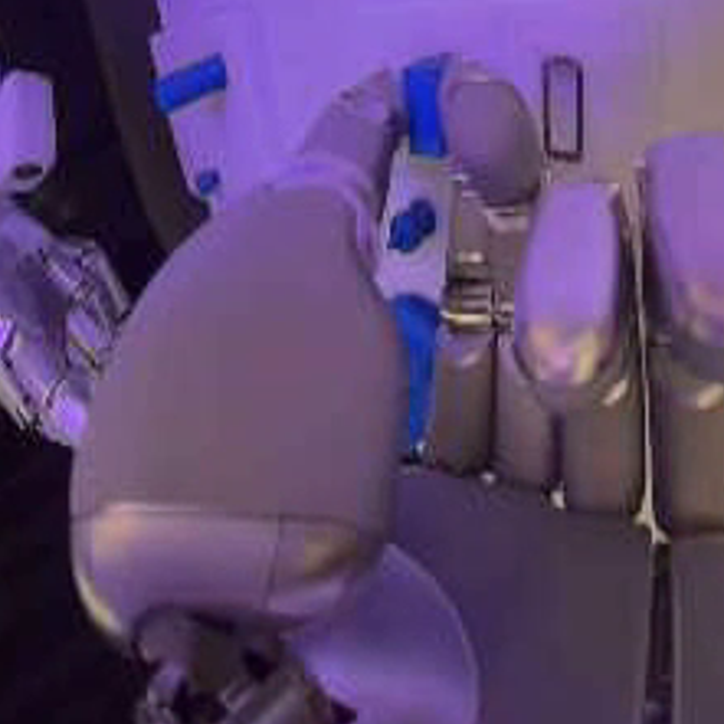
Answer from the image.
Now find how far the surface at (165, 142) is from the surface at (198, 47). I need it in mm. 158 millimetres
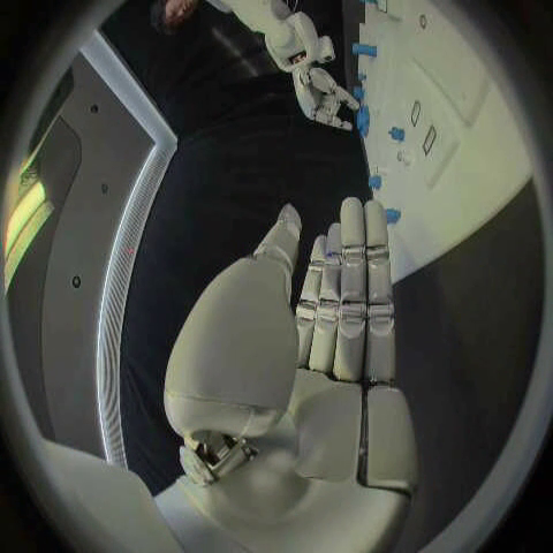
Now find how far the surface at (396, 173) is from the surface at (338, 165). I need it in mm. 726 millimetres
